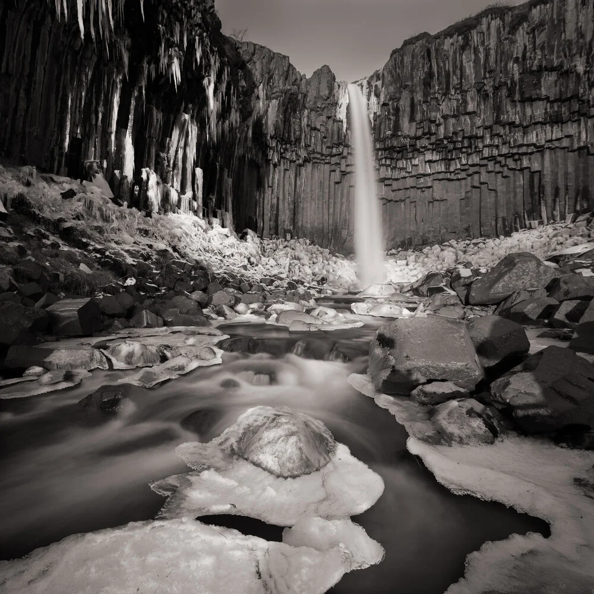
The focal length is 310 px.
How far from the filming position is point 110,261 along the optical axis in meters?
8.77

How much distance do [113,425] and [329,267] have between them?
16.7 m

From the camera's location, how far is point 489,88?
18.7 metres

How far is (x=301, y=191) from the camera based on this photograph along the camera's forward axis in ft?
72.5

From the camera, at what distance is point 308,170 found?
72.4 ft

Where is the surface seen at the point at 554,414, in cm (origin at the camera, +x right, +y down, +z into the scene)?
(204, 93, 243)

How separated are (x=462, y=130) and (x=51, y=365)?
23514 mm

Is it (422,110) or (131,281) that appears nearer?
(131,281)

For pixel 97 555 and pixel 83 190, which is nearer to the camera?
pixel 97 555

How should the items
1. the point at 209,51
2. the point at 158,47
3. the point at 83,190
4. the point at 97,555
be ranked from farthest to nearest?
the point at 209,51 > the point at 158,47 > the point at 83,190 > the point at 97,555

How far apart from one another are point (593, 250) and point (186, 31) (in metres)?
18.0

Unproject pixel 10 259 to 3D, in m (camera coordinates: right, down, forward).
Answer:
(-6.09, -0.80, 6.52)

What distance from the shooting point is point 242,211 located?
19359 millimetres

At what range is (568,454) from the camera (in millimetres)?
2293

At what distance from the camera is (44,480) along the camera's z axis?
7.22ft

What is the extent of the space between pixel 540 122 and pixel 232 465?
24179 mm

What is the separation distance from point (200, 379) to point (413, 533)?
3.24 meters

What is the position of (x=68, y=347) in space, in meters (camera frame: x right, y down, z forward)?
(-3.47, 0.77, 4.66)

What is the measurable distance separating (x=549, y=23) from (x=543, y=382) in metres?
24.7

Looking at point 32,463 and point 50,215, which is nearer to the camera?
point 32,463

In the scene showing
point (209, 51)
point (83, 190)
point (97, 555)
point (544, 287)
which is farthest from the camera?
point (209, 51)

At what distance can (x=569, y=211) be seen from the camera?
17078 mm

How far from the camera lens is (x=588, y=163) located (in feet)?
55.8
